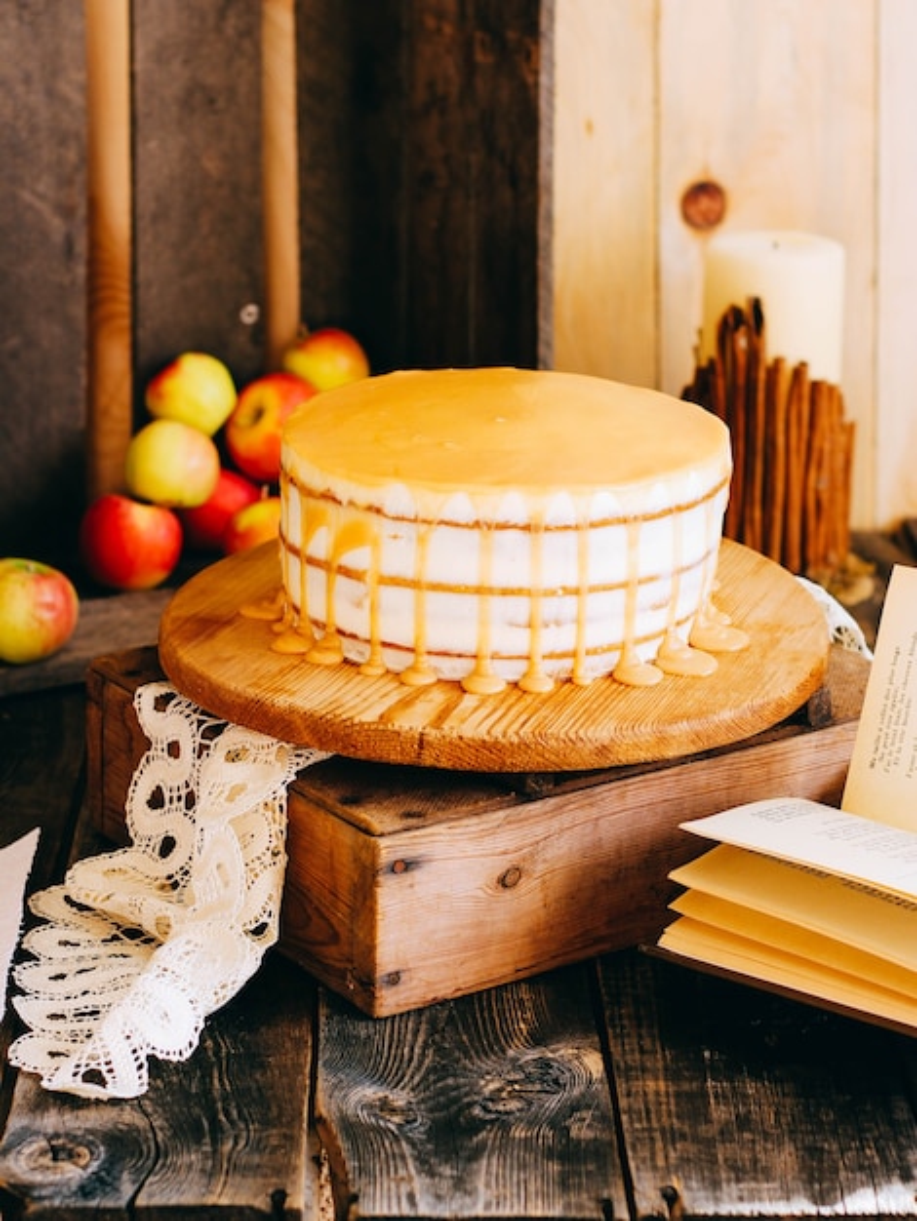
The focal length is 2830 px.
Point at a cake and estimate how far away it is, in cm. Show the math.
Position in the image: (504, 529)
Edges: (281, 521), (718, 541)
Size in pixels = √((718 − 281)² + (541 − 521)²) = 437 px
Actual size ≈ 18.5 cm
Depth = focal length × actual size ÷ size in pixels = 2830 × 18.5 ÷ 437 = 119.8 cm
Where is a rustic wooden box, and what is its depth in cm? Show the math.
Position in the image: (486, 847)
Edges: (112, 835), (837, 800)
Size in pixels = √((837 − 112)² + (835 − 800)²) = 726 px
Actual size ≈ 30.5 cm
Depth = focal length × actual size ÷ size in pixels = 2830 × 30.5 ÷ 726 = 118.9 cm
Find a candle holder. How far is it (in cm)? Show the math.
Position in the image: (779, 449)
Edges: (732, 307), (826, 584)
Size in pixels = √((826 − 732)² + (584 − 307)²) = 293 px
Actual size ≈ 16.6 cm
Depth = focal length × actual size ÷ size in pixels = 2830 × 16.6 ÷ 293 = 160.3 cm
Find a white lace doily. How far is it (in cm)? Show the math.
Position in the image: (159, 905)
Edges: (65, 1089), (248, 730)
Size in pixels = √((248 − 65)² + (1089 − 730)²) = 403 px
Actual size ≈ 17.0 cm
Depth = focal length × actual size ÷ size in pixels = 2830 × 17.0 ÷ 403 = 119.4 cm
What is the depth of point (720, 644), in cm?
124.5
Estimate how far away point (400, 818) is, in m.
1.159
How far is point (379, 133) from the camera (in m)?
1.696
